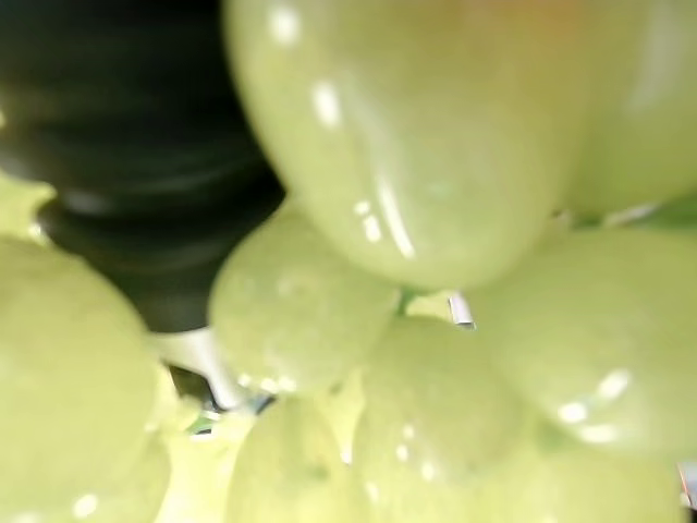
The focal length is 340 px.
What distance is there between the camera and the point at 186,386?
0.078 metres

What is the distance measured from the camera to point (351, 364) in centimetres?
5.8

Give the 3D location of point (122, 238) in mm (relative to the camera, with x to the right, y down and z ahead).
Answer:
(-40, -8, 65)

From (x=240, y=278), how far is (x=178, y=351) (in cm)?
2.7

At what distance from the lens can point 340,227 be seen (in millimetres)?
62

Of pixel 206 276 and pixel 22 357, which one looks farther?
pixel 206 276

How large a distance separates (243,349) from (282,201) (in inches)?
1.27

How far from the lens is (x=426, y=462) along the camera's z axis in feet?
0.161

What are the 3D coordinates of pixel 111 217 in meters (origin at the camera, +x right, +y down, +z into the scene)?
(-0.041, -0.011, 0.064)

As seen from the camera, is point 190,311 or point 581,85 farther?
point 190,311

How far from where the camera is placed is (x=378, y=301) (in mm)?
64

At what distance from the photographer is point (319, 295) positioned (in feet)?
0.216

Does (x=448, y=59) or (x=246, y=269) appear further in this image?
(x=246, y=269)

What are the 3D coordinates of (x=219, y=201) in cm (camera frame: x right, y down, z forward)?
(-2.3, -1.5, 6.8)

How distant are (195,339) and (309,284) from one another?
0.107 feet

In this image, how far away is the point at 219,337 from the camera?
0.245 feet

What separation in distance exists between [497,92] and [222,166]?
0.048 m

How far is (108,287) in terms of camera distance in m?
0.066

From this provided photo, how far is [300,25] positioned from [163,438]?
2.68 inches

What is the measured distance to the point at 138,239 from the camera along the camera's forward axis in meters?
0.066

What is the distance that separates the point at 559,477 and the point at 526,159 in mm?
45
